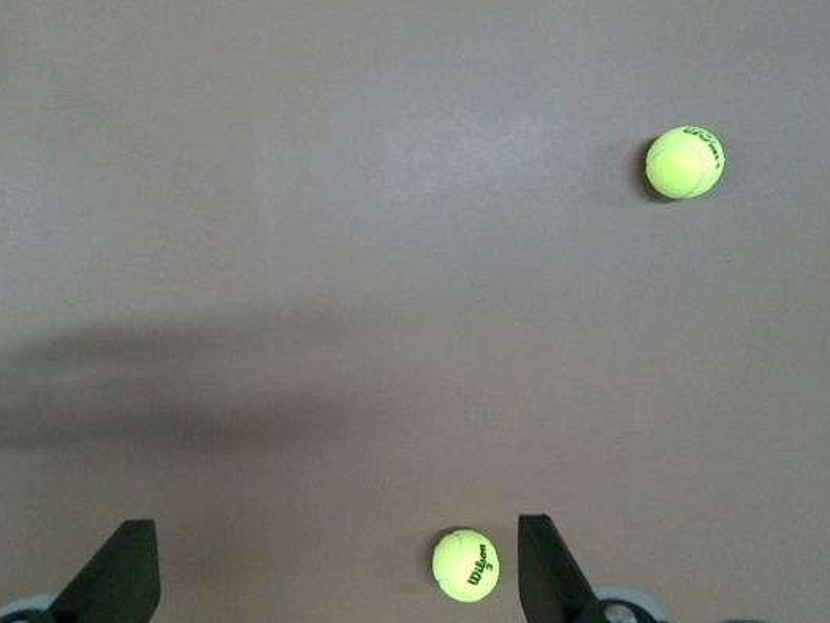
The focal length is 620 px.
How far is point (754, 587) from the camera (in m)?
0.67
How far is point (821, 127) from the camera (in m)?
0.60
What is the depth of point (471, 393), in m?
0.64
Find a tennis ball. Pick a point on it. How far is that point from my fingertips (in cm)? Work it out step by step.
Where the fingertips would meet: pixel (338, 525), depth ≈ 16.4 cm
Tennis ball: pixel (686, 156), depth ≈ 55.1 cm
Ahead = object depth − fingertip depth = 55.1 − 16.4 = 38.7 cm
Right of the fingertips ≈ 28.9 cm
Down from the fingertips ≈ -19.2 cm
Distance = √(ahead² + right² + down²) = √(38.7² + 28.9² + (-19.2)²) = 52.0 cm
